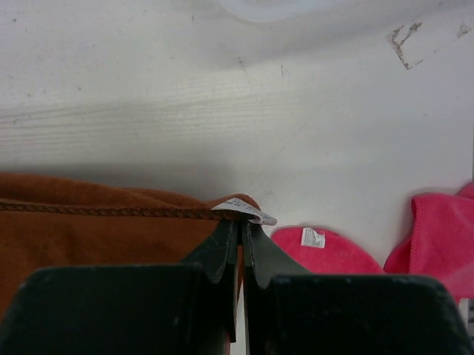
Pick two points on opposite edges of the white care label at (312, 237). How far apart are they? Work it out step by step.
Actual size ~ 2.4 cm
Opposite edges: (301, 236), (324, 239)
Apparent size = sqrt((324 - 301)**2 + (239 - 236)**2) = 23 px
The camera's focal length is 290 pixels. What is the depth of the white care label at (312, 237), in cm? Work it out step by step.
Depth = focal length * actual size / apparent size = 290 * 2.4 / 23 = 30.3 cm
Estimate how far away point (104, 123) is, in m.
0.276
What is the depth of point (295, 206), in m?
0.317
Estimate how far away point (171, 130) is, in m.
0.286
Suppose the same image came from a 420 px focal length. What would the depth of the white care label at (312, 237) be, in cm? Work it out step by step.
Depth = focal length * actual size / apparent size = 420 * 2.4 / 23 = 43.8 cm
